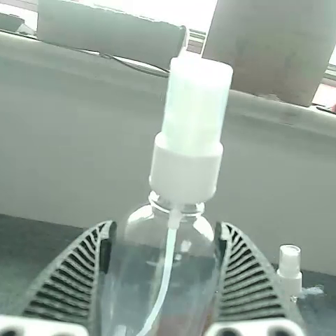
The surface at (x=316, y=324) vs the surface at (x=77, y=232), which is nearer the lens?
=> Pretty sure it's the surface at (x=316, y=324).
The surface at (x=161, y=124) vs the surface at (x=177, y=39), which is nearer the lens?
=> Pretty sure it's the surface at (x=177, y=39).
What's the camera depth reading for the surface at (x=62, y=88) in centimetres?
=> Looks like 45.3 centimetres.
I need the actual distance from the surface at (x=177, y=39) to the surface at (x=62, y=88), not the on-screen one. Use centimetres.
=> approx 17.8 centimetres
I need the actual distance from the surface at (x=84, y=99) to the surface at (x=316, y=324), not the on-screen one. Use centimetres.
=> About 45.4 centimetres.
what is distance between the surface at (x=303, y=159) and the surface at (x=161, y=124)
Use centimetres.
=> My estimate is 22.6 centimetres.
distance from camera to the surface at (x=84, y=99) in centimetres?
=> 45.9 centimetres, roughly.
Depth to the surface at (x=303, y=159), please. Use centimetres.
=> It's 48.8 centimetres away.
